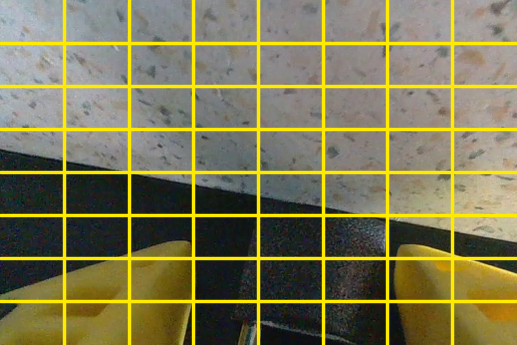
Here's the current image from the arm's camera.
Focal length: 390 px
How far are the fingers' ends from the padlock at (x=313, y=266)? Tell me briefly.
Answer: Distance from the claw tips to the padlock at (x=313, y=266) is estimated at 0.4 inches.
